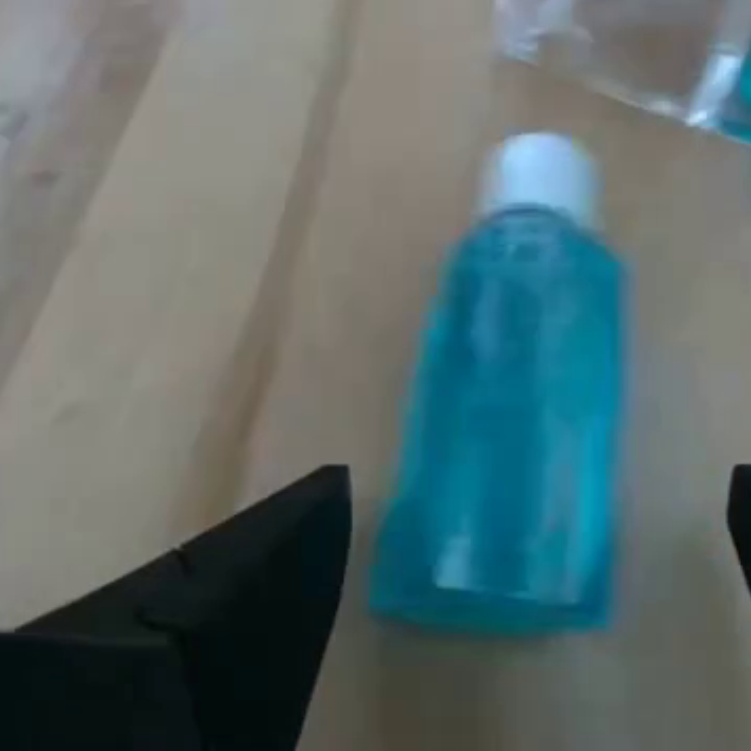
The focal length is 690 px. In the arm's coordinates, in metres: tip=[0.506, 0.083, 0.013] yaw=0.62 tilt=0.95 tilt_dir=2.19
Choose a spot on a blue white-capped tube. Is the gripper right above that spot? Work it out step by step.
Blue white-capped tube: pixel (503, 433)
Where the gripper would land: (539, 492)
Error right in the picture ≈ -0.007 m
Error up in the picture ≈ 0.002 m
Picture right, in the arm's axes = (cos(yaw), sin(yaw)) = (cos(0.62), sin(0.62)) = (0.814, 0.581)
Picture up, in the arm's axes = (-sin(yaw), cos(yaw)) = (-0.581, 0.814)
Move = error right × picture right + error up × picture up = -0.007 × (0.814, 0.581) + 0.002 × (-0.581, 0.814) = (-0.007, -0.002) m
Target = tip + move = (0.506, 0.083) + (-0.007, -0.002) = (0.499, 0.081) m
Length of the move = √((-0.007)² + (-0.002)²) = 0.007 m
Lined up (within 0.02 m)? 0.007 < 0.02, so yes
